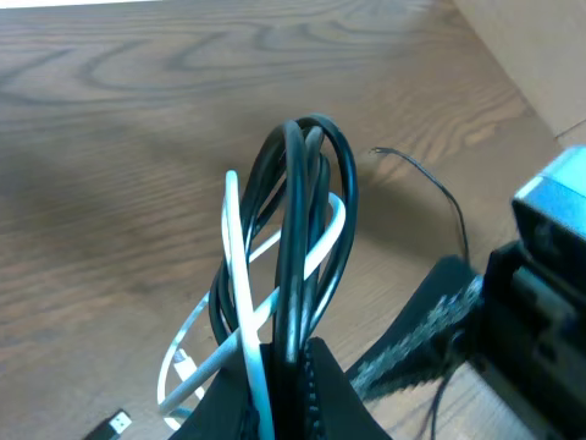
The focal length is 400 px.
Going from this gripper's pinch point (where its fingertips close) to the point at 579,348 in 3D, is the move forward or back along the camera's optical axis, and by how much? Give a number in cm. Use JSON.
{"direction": "forward", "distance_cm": 4.9}

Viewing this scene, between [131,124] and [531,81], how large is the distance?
790 mm

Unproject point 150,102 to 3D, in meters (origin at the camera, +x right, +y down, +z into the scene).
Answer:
(-0.163, -0.135, 0.447)

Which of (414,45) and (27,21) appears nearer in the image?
(27,21)

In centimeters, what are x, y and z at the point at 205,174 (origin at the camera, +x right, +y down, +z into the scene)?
(-9.8, -5.1, 44.0)

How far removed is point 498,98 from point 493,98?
0.01m

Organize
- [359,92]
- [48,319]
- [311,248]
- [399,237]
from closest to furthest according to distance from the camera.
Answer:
[311,248]
[48,319]
[399,237]
[359,92]

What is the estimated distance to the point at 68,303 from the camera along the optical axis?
1.091ft

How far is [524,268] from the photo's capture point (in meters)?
0.17

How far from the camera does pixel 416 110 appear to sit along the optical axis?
65.6cm

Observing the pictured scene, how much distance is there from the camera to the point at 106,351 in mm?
331

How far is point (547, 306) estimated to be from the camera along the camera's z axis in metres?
0.16

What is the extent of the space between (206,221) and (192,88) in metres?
0.18

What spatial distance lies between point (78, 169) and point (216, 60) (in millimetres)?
235

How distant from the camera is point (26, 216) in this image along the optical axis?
1.130 ft

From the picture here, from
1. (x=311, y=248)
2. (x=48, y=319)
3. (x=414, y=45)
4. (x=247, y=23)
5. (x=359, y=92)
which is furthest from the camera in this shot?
(x=414, y=45)

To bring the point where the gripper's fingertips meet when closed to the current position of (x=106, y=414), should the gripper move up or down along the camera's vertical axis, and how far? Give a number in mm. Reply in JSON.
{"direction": "down", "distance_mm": 123}

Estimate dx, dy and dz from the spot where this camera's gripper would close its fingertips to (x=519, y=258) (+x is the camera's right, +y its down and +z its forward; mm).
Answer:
(99, -18, 73)

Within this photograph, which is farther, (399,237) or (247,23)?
(247,23)

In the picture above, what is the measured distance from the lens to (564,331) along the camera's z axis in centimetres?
15.0

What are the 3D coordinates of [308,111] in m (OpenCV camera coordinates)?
(0.021, -0.149, 0.548)

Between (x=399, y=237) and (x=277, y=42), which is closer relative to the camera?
(x=399, y=237)

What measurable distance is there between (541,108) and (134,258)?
0.84 meters

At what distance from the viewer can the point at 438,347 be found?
0.569 feet

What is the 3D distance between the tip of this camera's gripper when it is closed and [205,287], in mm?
306

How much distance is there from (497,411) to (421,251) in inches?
8.28

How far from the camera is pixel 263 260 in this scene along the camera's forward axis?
41.4 cm
